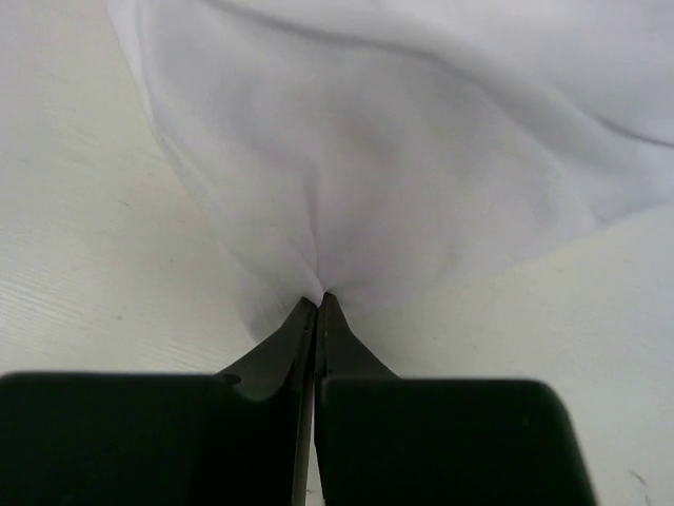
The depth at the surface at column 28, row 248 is 18.6 cm.
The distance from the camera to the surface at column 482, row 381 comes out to 3.4 cm.
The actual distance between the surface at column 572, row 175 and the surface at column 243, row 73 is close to 12.3 cm.
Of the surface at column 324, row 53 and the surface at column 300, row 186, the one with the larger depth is the surface at column 300, row 186.
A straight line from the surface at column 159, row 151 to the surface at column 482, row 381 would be 15.7 cm long.
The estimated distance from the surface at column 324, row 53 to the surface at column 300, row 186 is 4.7 cm.
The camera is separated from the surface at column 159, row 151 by 15.9 cm.
